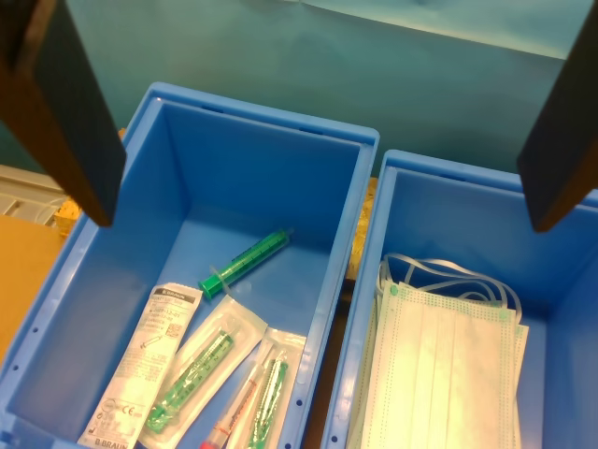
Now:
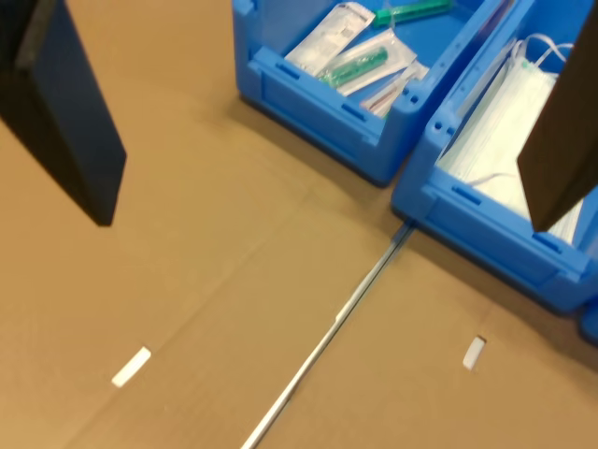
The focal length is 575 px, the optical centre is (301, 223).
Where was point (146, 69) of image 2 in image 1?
out of view
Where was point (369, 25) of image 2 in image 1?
[199, 304]
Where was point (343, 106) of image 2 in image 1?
out of view
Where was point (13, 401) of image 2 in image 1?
out of view
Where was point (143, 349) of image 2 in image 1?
out of view
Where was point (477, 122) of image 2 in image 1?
[365, 401]
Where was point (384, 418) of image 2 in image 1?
out of view
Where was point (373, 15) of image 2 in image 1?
[200, 290]
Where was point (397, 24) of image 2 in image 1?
[233, 285]
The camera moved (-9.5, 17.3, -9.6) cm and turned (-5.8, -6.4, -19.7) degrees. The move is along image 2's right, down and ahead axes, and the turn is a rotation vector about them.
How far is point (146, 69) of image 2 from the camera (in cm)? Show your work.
Same point in image 1: out of view, so can't triangulate
Depth ≈ 47.7 cm
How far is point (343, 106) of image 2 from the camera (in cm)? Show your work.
Same point in image 1: out of view, so can't triangulate
Depth ≈ 41.6 cm
